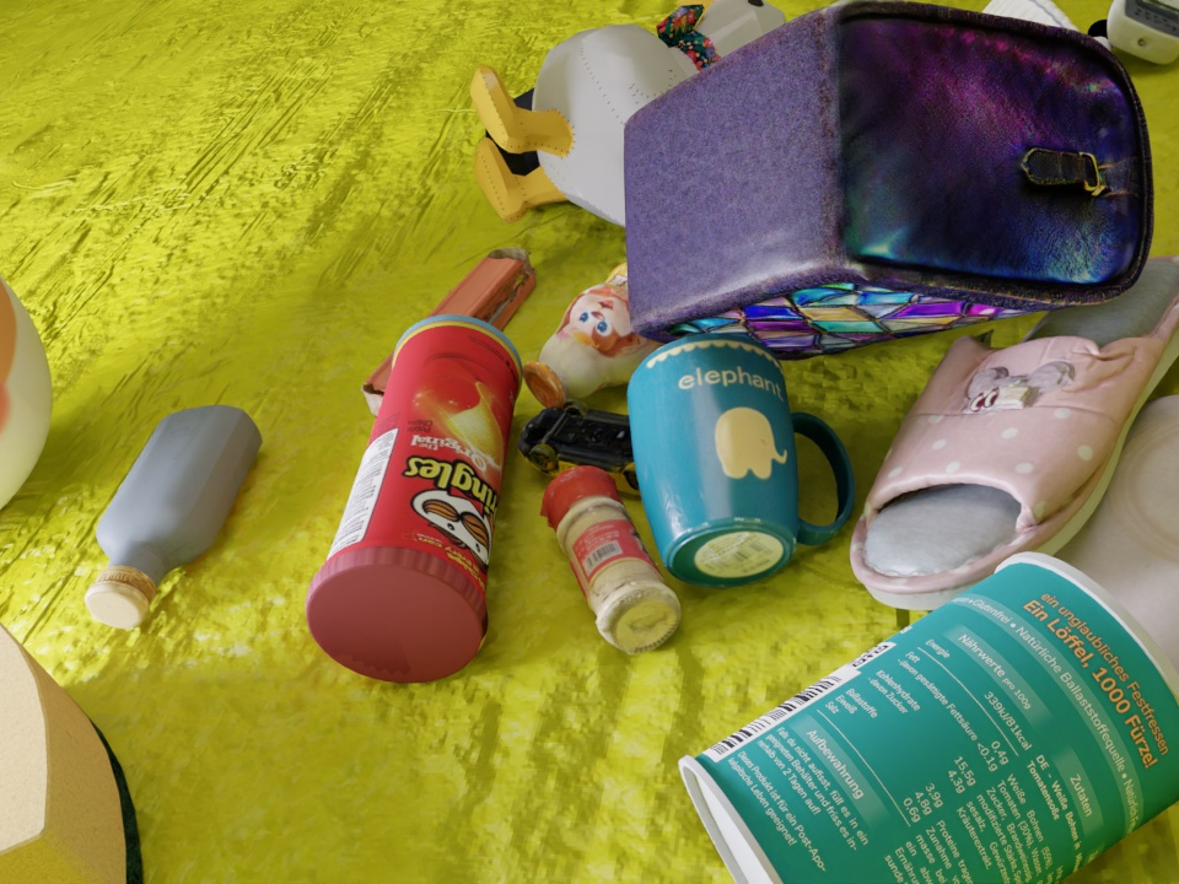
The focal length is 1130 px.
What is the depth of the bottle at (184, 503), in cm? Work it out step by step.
Edges: (237, 407), (102, 624)
Physical size across the line of sight: about 15.9 cm
Size in the image = sqrt((237 - 102)^2 + (624 - 407)^2) = 256 px
Distance = focal length * physical size / size in the image = 1130 * 15.9 / 256 = 70.2 cm
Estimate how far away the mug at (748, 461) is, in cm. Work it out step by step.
Edges: (736, 335), (736, 586)
Physical size across the line of sight: about 12.4 cm
Size in the image = 586 - 335 = 251 px
Distance = focal length * physical size / size in the image = 1130 * 12.4 / 251 = 55.8 cm
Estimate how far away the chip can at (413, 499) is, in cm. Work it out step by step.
Edges: (494, 327), (367, 677)
Physical size across the line of sight: about 20.3 cm
Size in the image = sqrt((494 - 367)^2 + (677 - 327)^2) = 372 px
Distance = focal length * physical size / size in the image = 1130 * 20.3 / 372 = 61.7 cm
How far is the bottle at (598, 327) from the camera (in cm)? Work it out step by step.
Edges: (627, 267), (527, 386)
Physical size across the line of sight: about 9.5 cm
Size in the image = sqrt((627 - 527)^2 + (386 - 267)^2) = 155 px
Distance = focal length * physical size / size in the image = 1130 * 9.5 / 155 = 69.3 cm
